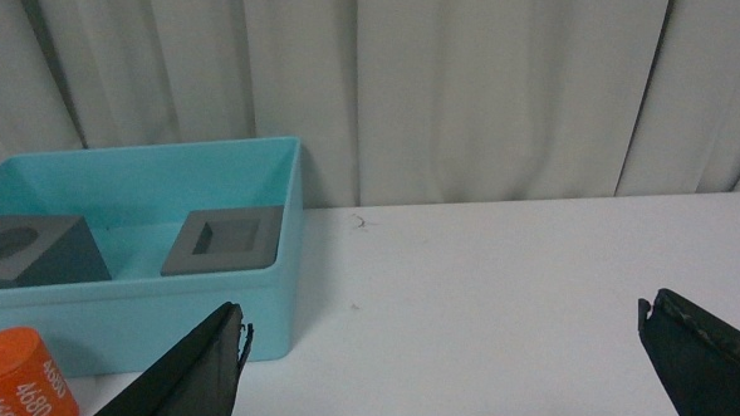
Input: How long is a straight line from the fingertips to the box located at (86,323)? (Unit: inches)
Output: 14.3in
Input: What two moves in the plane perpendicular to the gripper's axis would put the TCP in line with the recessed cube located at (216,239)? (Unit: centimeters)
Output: left 15.8cm, then down 18.8cm
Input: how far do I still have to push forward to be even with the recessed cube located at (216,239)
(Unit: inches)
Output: 11.4in
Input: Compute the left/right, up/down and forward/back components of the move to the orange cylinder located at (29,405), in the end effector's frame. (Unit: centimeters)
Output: left 24.6cm, then down 21.8cm, then forward 14.0cm
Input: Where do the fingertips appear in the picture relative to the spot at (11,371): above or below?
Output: above
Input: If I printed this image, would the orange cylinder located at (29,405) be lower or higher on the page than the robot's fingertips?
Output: lower
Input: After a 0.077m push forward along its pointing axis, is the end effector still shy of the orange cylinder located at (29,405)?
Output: yes
